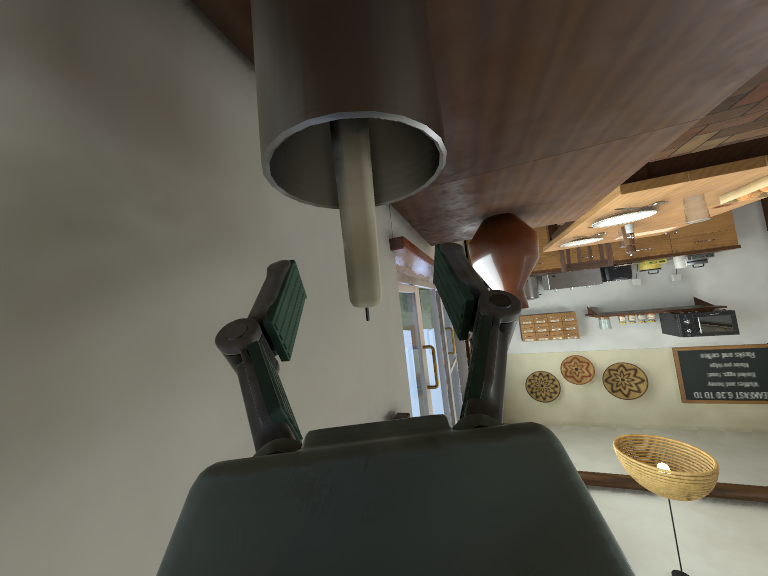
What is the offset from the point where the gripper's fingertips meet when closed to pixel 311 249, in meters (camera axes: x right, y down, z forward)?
(-0.065, -0.035, 0.135)

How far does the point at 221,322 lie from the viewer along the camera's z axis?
0.169 meters

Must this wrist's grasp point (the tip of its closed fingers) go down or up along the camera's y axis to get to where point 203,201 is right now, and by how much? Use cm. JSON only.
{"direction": "up", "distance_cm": 5.0}

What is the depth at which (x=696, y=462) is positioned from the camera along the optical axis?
1725mm

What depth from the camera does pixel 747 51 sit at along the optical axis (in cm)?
25.6

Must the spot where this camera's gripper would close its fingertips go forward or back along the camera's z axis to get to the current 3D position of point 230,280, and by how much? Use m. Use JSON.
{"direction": "forward", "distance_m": 0.042}

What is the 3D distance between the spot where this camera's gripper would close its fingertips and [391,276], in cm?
37.4

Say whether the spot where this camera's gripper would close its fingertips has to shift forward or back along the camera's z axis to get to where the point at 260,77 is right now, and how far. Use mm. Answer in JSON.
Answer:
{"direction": "back", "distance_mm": 30}

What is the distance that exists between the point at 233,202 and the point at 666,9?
1.169ft

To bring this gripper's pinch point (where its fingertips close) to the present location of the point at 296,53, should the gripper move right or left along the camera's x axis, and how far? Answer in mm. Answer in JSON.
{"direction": "left", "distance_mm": 22}

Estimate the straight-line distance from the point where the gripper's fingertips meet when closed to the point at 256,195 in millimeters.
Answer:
136

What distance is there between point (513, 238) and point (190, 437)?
0.661 metres

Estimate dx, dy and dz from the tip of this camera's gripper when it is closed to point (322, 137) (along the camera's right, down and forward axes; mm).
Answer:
(-30, -88, 29)

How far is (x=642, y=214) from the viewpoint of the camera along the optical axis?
1.340 m

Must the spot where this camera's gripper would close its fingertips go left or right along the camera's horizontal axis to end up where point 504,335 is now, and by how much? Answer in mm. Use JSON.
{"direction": "right", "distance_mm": 51}

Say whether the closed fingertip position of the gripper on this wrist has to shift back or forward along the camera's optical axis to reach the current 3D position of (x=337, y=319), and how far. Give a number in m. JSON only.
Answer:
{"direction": "forward", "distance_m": 0.166}

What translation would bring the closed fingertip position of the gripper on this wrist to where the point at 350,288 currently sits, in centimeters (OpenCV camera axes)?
(-1.2, 0.4, 2.3)

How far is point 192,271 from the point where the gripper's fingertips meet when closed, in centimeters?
10.4

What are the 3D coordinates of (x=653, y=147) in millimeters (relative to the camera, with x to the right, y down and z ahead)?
(420, -219, 423)

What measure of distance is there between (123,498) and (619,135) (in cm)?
59.4
